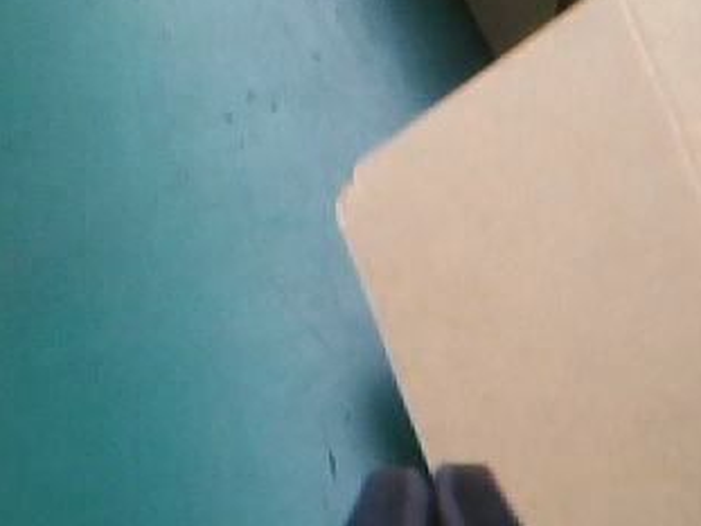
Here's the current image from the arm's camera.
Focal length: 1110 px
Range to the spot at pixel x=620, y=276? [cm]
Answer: Maybe 27.5 cm.
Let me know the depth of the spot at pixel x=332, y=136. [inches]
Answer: 16.2 in, roughly.
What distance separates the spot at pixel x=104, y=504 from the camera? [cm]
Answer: I'd estimate 34.2 cm.
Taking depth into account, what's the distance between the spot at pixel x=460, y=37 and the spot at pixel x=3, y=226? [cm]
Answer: ~18.3 cm
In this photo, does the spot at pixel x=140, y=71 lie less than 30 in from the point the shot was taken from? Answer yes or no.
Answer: yes
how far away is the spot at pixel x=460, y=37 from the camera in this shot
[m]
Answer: That's 0.431 m.
